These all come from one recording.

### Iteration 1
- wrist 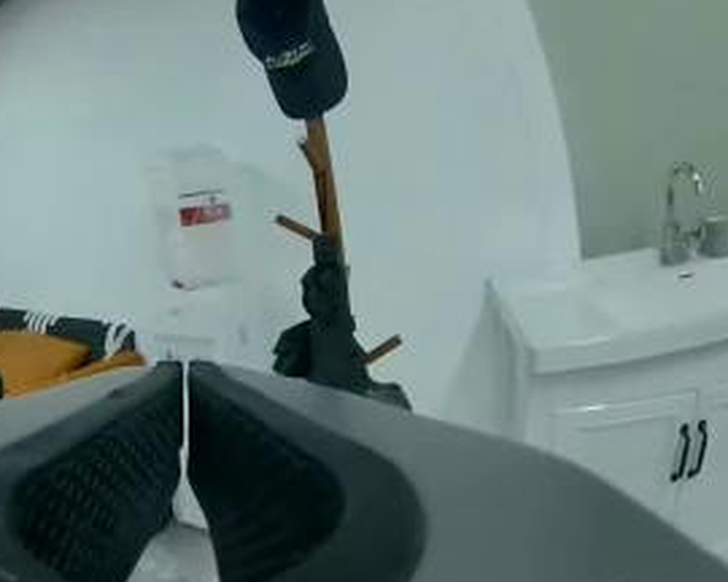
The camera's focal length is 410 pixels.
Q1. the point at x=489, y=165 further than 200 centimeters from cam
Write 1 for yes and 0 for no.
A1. 0


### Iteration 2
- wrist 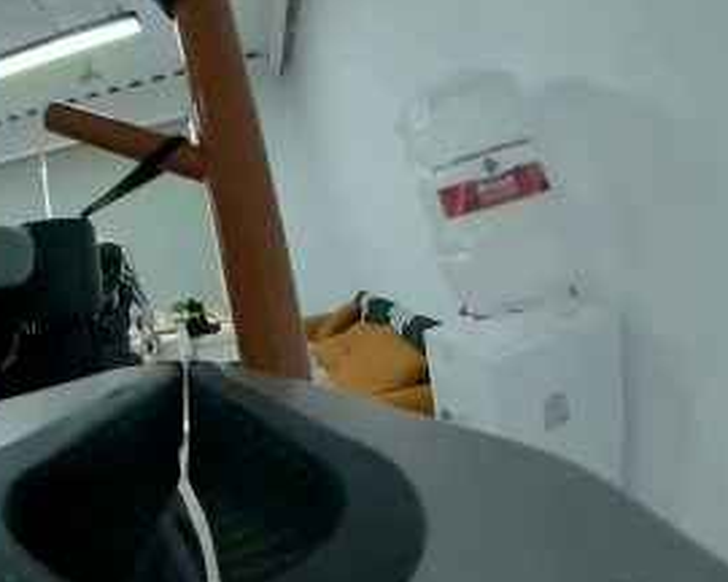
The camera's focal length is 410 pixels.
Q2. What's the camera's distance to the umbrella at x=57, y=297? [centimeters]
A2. 15.1 centimeters

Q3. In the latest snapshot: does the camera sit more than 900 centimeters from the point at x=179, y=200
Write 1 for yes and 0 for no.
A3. 0


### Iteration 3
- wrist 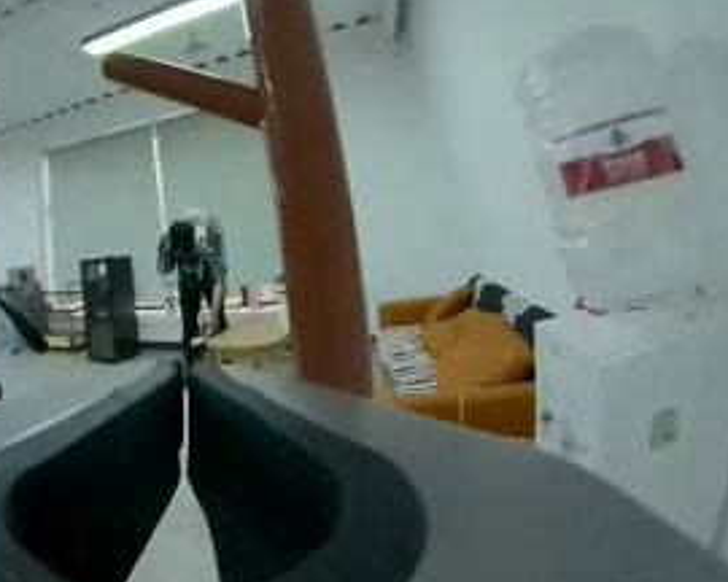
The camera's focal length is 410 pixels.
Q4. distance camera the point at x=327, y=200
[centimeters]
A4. 15.5 centimeters

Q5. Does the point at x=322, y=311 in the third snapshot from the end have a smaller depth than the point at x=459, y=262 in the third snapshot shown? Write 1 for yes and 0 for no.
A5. 1

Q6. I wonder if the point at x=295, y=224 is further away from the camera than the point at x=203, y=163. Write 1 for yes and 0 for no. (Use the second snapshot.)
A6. 1

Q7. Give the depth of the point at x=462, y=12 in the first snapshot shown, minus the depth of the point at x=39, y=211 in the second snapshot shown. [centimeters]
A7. -214.1 centimeters

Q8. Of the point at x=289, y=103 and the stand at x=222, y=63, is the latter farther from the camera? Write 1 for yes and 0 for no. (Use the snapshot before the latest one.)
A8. 0

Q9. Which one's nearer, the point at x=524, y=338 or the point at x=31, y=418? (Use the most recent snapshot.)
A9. the point at x=31, y=418

